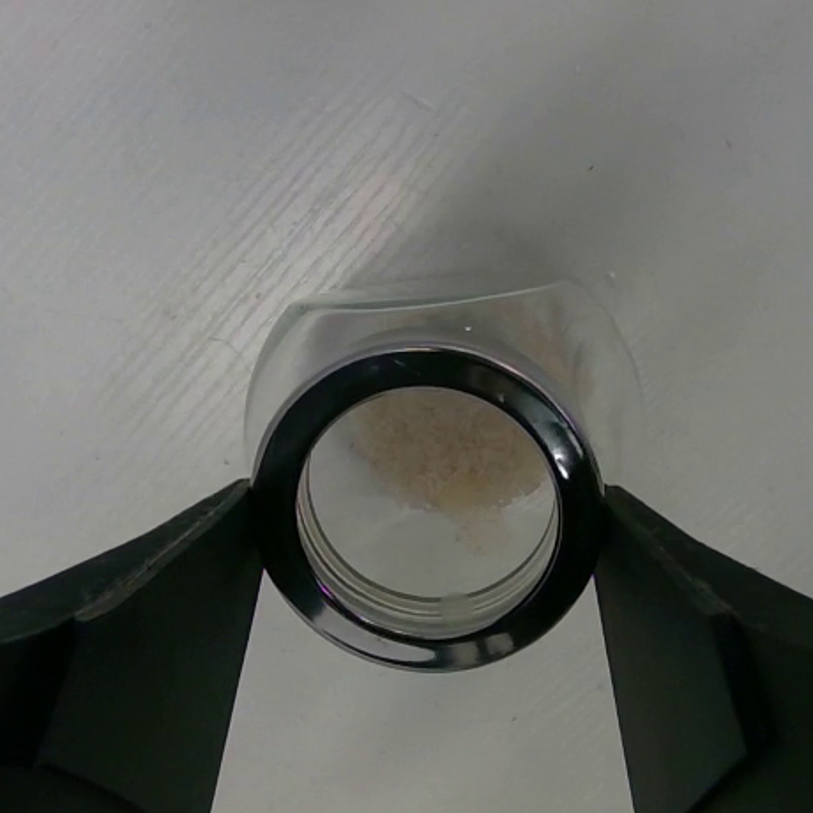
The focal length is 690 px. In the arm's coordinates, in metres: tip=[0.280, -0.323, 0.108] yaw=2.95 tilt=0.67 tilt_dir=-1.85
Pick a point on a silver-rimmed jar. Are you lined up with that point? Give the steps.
Silver-rimmed jar: at (428, 364)
Going straight down, the gripper lands at: (423, 422)
Offset right in the picture ~ -0.001 m
Offset up in the picture ~ 0.032 m
Picture right, in the arm's axes = (cos(yaw), sin(yaw)) = (cos(2.95), sin(2.95)) = (-0.982, 0.190)
Picture up, in the arm's axes = (-sin(yaw), cos(yaw)) = (-0.190, -0.982)
Move = offset right * picture right + offset up * picture up = -0.001 * (-0.982, 0.190) + 0.032 * (-0.190, -0.982) = (-0.005, -0.032) m
New position = tip + move = (0.280, -0.323) + (-0.005, -0.032) = (0.275, -0.355) m
Length of the move = sqrt((-0.005)**2 + (-0.032)**2) = 0.032 m
Lined up (within 0.02 m)? 0.032 >= 0.02, so no
